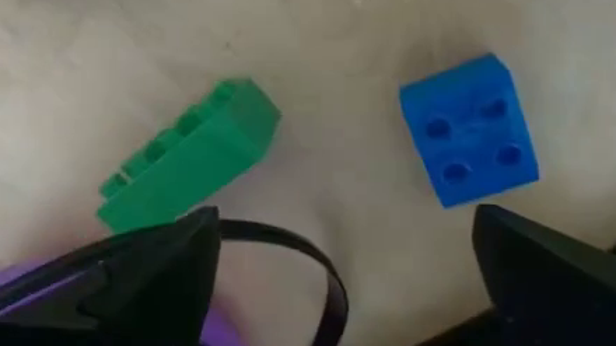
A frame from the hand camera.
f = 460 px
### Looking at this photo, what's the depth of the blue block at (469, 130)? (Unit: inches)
Roughly 5.5 inches.

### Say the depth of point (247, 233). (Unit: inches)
Roughly 6.2 inches.

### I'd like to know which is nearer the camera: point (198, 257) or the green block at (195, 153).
Point (198, 257).

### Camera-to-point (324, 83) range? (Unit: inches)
Roughly 6.1 inches.

